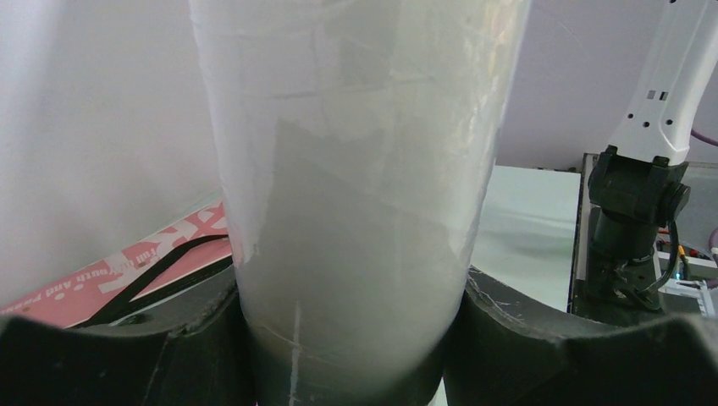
Could you estimate how far the white tube is from the camera?
A: 1.3 in
B: 2.2 in
C: 7.1 in
D: 4.0 in
B
